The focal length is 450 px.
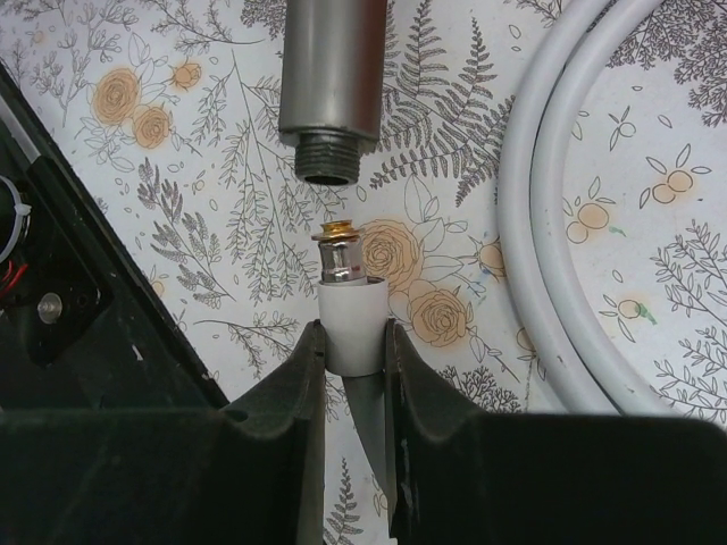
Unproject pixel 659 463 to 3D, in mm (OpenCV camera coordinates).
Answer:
(21, 13, 31)

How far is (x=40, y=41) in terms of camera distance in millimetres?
320

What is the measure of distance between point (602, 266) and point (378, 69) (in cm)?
13.1

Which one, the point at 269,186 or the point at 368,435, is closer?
the point at 368,435

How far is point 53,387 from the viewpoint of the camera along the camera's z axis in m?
0.282

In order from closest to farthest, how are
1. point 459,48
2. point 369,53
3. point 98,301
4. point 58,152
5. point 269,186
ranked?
point 369,53 → point 459,48 → point 269,186 → point 98,301 → point 58,152

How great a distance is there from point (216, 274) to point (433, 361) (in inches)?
5.13

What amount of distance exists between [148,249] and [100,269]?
0.040m

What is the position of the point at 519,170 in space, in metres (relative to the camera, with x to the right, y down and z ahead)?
(0.069, -0.048, 0.198)

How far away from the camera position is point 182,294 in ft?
0.846

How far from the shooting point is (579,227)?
0.198 meters

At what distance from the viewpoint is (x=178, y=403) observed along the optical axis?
25.2 cm

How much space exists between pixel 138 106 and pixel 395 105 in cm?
17.2

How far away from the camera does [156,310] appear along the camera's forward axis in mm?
265

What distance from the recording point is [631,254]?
0.190 m

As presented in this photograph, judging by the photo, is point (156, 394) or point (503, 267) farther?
point (156, 394)

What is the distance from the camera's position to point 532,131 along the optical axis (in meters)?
0.199

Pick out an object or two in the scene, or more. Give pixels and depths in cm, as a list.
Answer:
- hose (550, 227): 19.1 cm
